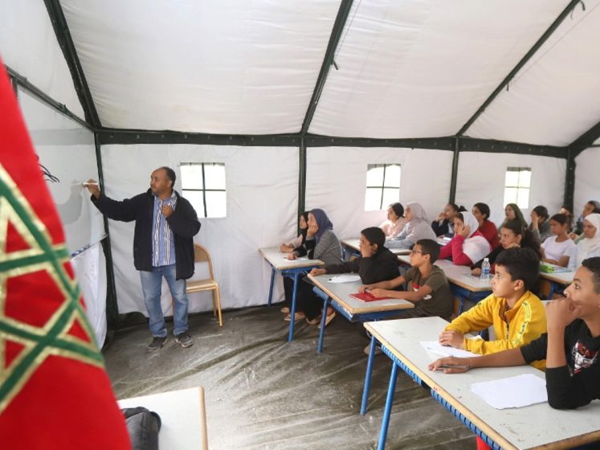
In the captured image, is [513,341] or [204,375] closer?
[513,341]

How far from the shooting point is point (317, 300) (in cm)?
401

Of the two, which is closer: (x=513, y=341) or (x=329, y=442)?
(x=513, y=341)

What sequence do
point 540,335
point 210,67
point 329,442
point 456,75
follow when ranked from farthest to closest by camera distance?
point 456,75
point 210,67
point 329,442
point 540,335

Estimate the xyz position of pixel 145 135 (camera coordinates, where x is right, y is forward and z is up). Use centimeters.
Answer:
(-152, 377, 89)

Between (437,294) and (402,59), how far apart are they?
7.04ft

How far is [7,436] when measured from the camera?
0.95ft

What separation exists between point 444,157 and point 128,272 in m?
4.18

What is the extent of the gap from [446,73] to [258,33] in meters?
1.99

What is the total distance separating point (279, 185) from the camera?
170 inches

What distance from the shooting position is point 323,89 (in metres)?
3.64

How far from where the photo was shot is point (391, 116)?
424 centimetres

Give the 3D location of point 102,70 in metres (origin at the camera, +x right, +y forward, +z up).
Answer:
(-1.53, 2.96, 1.20)

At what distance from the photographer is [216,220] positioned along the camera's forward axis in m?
4.16

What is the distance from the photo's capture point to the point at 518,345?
1.61 m

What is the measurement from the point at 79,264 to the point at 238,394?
1402 mm

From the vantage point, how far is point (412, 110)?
4214 millimetres

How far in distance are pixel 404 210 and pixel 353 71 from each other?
206cm

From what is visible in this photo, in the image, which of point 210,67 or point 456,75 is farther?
point 456,75

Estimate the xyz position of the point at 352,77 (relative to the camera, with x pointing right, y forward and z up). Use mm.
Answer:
(499, 3523, 1399)

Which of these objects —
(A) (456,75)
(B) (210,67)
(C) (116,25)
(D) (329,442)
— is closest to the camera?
(D) (329,442)

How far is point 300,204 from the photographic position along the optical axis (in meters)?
4.44

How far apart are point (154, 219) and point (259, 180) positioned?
1.35m
